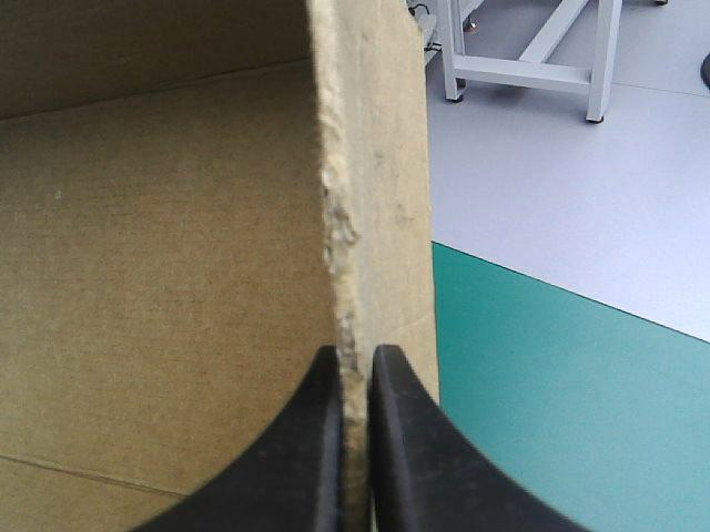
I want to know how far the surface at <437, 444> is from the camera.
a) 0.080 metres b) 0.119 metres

a

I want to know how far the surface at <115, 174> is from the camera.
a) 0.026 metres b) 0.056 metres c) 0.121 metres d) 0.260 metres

d

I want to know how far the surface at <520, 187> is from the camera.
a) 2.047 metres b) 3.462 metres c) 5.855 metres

a

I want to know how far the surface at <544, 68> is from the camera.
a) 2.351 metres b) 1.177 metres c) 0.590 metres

a

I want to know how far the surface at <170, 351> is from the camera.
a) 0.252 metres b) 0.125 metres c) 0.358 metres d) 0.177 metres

a

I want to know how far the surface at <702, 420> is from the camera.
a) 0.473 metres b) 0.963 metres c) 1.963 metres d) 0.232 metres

a

